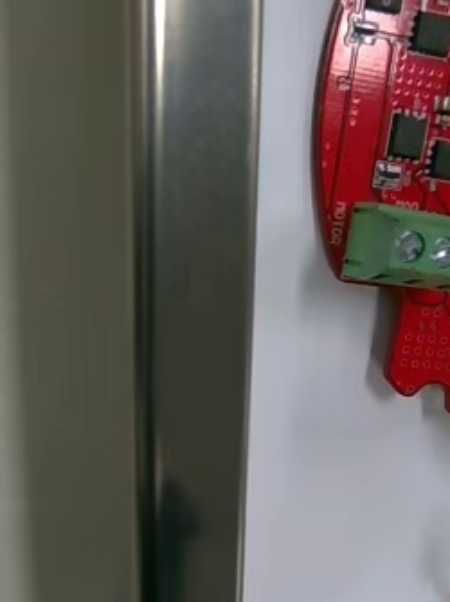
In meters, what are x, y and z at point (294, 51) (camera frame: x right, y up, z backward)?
(0.009, 0.032, -0.098)

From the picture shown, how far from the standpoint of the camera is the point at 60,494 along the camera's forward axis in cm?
9.2

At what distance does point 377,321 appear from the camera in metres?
0.110

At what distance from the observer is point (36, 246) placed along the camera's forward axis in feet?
0.282

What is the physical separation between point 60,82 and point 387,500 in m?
0.082

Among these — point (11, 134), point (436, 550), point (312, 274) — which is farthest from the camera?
point (436, 550)

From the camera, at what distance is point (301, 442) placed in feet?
0.356

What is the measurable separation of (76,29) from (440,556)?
0.339 feet

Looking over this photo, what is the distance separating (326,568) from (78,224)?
7.0cm

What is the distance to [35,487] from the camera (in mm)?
90

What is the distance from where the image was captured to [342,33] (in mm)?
100

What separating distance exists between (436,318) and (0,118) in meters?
0.069

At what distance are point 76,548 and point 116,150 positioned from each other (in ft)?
0.173

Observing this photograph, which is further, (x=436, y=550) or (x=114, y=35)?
(x=436, y=550)

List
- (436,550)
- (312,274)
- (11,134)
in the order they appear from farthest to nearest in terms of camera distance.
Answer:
(436,550) → (312,274) → (11,134)

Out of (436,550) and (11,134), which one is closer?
(11,134)

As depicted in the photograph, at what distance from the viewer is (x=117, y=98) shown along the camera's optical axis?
8.7cm

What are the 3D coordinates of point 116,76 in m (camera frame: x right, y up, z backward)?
(-0.013, 0.026, -0.087)

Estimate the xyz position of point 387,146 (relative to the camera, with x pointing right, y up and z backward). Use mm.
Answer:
(23, 21, -105)

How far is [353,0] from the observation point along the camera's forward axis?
0.326 feet

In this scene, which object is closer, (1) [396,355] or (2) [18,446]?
(2) [18,446]

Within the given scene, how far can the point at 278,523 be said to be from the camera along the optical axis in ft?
0.364

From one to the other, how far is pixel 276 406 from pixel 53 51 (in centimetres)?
5.6
